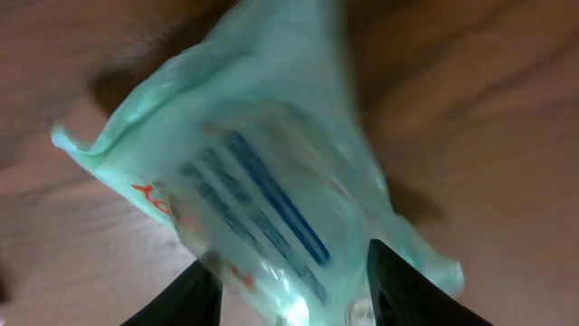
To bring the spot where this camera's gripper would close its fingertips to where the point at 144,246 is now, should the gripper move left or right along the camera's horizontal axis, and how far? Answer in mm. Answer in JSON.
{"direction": "left", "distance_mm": 57}

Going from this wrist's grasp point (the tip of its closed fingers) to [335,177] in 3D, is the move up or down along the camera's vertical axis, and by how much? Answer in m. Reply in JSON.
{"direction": "up", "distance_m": 0.030}

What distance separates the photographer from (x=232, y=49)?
0.086 metres

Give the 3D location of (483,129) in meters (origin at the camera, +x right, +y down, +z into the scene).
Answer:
(0.074, -0.012, 0.110)

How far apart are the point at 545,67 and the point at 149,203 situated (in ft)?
0.476

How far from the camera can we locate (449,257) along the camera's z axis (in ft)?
0.449

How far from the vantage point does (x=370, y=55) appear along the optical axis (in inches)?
3.71

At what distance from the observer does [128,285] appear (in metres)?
0.124

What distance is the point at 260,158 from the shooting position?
0.088 metres

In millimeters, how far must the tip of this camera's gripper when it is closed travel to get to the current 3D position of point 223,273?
21

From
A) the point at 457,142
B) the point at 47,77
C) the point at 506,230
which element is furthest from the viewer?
the point at 506,230

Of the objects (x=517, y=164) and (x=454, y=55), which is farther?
(x=517, y=164)

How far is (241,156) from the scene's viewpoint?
3.43 inches

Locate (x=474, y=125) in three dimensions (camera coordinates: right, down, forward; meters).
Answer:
(0.070, -0.014, 0.109)

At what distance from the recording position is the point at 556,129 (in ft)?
0.372

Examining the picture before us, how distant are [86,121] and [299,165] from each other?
0.230 feet

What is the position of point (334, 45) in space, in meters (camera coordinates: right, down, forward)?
(0.015, -0.036, 0.091)

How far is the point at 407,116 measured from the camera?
104mm

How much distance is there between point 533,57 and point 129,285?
7.00 inches

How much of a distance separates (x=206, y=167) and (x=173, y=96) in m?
0.023

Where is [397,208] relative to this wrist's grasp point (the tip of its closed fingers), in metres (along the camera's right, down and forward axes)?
(0.046, -0.015, 0.026)

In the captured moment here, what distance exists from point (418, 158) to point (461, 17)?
0.162 feet

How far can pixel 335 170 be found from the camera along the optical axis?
98mm

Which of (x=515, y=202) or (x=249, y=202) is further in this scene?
(x=515, y=202)

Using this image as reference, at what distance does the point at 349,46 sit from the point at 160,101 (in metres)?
0.060

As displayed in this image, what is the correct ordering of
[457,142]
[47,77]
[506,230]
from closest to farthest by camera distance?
[47,77]
[457,142]
[506,230]
